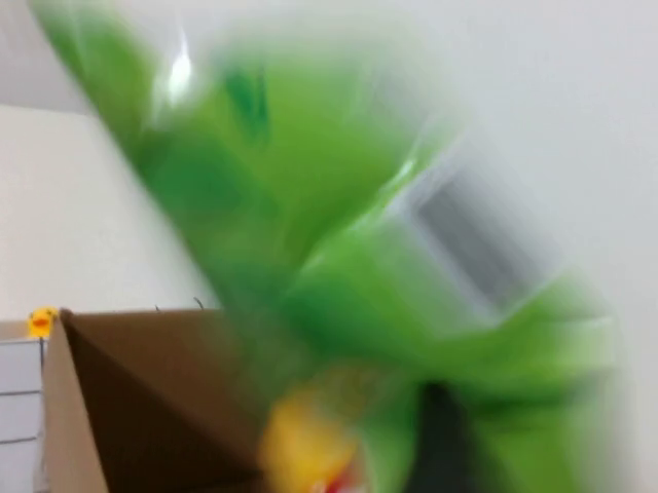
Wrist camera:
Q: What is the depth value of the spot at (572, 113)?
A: 33.0 cm from the camera.
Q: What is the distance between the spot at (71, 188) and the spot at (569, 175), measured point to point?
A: Straight line: 57.6 cm.
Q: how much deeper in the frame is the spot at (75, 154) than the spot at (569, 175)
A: The spot at (75, 154) sits 47.4 cm further back.
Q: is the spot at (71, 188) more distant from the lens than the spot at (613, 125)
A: Yep
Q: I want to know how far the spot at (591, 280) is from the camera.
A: Somewhere near 30.9 cm.
